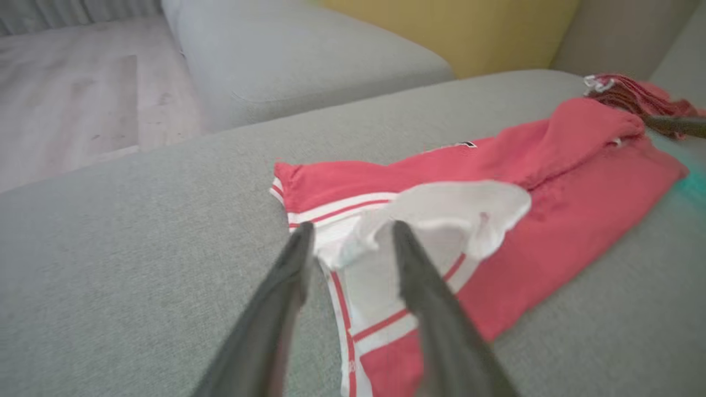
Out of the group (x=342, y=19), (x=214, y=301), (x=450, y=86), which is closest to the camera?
(x=214, y=301)

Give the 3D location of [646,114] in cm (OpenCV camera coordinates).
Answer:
(41.8, -13.7, 35.8)

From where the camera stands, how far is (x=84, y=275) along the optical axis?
0.574 ft

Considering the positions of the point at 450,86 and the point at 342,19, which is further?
the point at 342,19

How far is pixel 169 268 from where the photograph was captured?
0.181 meters

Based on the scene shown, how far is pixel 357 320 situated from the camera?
6.18 inches

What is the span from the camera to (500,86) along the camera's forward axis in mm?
453

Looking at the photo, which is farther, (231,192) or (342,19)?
(342,19)

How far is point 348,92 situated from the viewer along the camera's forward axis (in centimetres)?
52.9

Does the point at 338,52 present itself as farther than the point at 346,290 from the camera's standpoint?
Yes

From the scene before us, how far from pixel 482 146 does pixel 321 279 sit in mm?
209

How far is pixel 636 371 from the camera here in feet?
0.490

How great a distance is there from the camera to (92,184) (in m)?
0.245

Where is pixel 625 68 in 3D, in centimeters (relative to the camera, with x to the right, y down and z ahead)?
(70.0, -36.6, 64.5)

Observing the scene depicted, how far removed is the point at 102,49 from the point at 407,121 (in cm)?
244.0

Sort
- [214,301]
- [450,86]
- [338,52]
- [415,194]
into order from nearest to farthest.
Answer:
1. [214,301]
2. [415,194]
3. [450,86]
4. [338,52]

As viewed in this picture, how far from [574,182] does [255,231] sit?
290 millimetres

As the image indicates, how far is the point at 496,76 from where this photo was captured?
0.503m

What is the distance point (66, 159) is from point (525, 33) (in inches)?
56.80

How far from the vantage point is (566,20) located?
664mm

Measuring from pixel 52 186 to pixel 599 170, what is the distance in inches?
21.36

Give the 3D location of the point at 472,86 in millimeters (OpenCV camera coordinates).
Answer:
(202, -209, 448)

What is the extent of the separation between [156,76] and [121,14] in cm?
186.8
